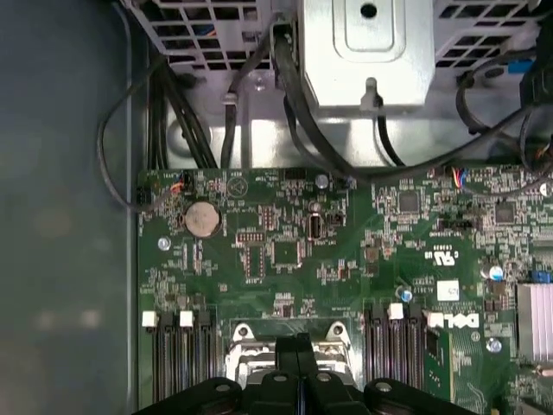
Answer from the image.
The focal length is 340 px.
- Depth to the cpu cover at (336, 350), please.
- 0.195 m.
- Depth to the spot at pixel (273, 37), please.
- 0.147 m.
- Depth to the spot at pixel (22, 267), please.
- 0.114 m.
- Depth to the spot at pixel (425, 375), please.
- 0.193 m.
- Depth to the spot at pixel (491, 177), please.
- 0.206 m.
